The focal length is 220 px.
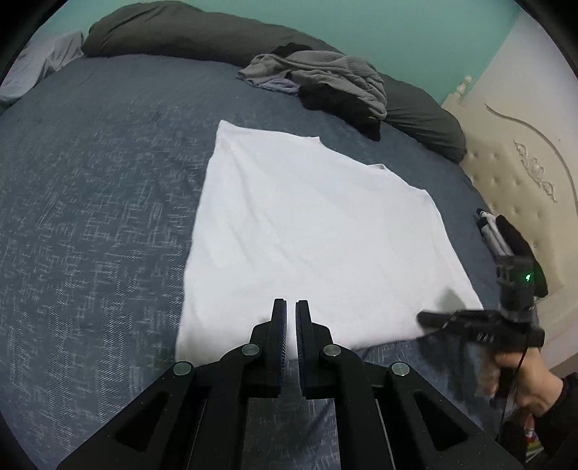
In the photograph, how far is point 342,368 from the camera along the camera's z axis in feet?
0.211

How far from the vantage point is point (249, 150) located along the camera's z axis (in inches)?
10.69

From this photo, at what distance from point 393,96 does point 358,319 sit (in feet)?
2.984

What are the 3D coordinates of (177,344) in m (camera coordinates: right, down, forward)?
(-0.076, 0.067, 0.128)

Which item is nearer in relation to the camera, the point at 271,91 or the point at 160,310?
the point at 160,310

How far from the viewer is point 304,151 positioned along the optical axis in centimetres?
32.6

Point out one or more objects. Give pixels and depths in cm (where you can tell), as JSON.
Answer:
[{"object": "blue-grey heathered bedspread", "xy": [90, 217]}, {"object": "cream tufted headboard", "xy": [520, 174]}, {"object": "white garment", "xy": [310, 231], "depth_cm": 24.0}]

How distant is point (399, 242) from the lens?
0.307 meters

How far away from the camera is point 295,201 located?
25.5cm

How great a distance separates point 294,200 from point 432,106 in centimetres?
104.5

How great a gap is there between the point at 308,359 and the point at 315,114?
58.7cm

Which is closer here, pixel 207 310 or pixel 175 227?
pixel 207 310

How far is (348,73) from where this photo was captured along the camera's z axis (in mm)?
546

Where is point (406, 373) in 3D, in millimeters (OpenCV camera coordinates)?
(39, 42, 57)

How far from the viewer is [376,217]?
12.39 inches

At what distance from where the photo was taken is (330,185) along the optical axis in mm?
307

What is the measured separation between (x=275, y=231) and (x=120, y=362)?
0.598ft

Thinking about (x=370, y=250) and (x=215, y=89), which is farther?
(x=215, y=89)
